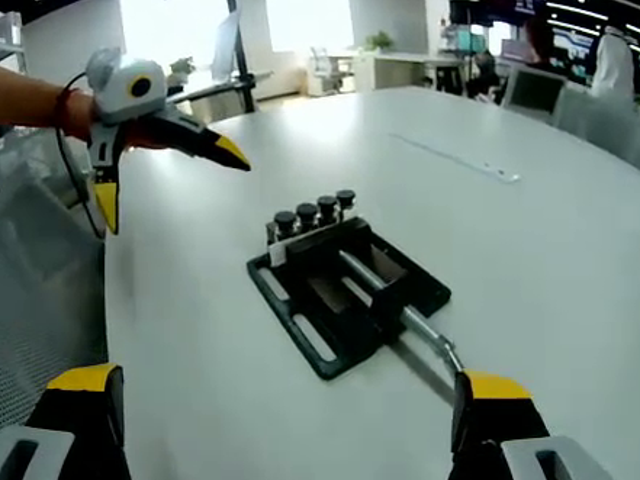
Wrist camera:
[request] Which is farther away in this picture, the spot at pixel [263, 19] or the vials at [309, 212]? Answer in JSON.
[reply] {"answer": "spot at pixel [263, 19]"}
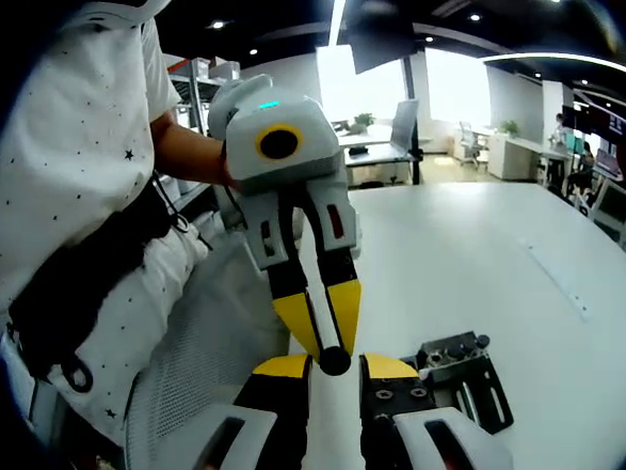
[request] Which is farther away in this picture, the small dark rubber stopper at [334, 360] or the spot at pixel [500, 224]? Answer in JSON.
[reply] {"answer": "spot at pixel [500, 224]"}
